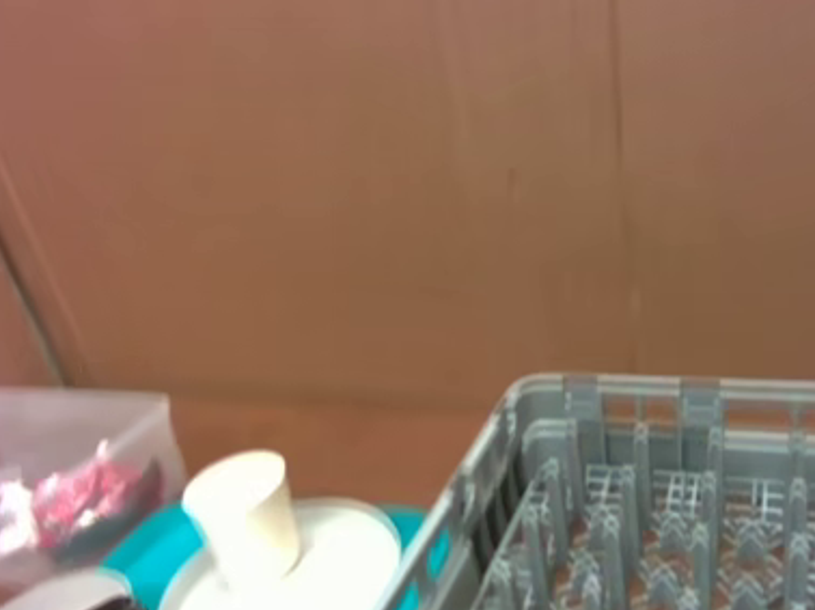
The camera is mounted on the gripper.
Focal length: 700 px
Which side edge, right or left, could the white cup reach only after the longer sideways trip?

right

If this photo were cropped to just its left half, would most of the white cup survive the crop?

yes

